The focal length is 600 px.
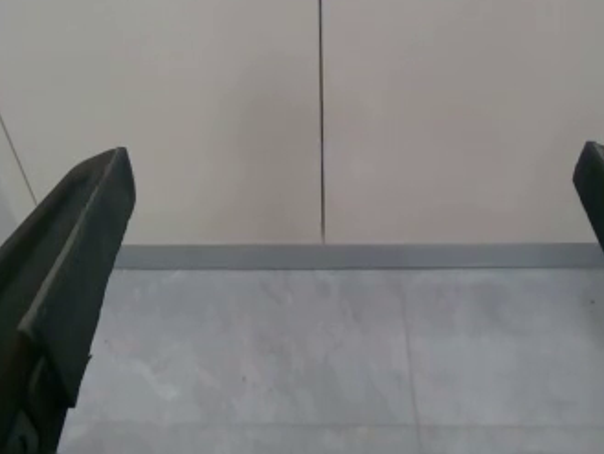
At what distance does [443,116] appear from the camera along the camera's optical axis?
0.740 metres

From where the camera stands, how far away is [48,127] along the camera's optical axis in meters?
0.747

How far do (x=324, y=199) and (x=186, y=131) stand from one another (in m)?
0.215

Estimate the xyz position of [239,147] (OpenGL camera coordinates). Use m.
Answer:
(-0.082, 0.104, -0.777)

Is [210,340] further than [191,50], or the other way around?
[210,340]

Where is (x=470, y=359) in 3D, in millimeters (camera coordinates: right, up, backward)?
(248, -194, -881)

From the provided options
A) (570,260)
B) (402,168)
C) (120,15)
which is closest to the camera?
(120,15)

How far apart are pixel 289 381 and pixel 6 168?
1.582 feet

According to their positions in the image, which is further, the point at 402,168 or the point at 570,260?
the point at 570,260

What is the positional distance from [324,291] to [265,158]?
0.935ft

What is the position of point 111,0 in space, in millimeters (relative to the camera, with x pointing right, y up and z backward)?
(-207, 245, -633)

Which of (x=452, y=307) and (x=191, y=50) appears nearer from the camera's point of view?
(x=191, y=50)

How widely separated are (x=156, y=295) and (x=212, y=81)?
1.356 feet

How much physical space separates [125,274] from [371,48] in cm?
57.6

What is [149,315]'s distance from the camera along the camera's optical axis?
3.106ft

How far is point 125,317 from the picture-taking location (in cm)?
94.3

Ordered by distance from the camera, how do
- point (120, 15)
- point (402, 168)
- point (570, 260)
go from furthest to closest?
point (570, 260), point (402, 168), point (120, 15)

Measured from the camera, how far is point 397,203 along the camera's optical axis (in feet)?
2.779

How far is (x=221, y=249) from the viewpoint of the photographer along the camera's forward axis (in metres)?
0.984

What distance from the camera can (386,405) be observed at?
83.2cm

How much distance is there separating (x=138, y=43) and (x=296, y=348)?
48.7 cm

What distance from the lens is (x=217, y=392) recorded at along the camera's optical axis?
2.783ft

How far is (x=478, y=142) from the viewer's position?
2.514 feet
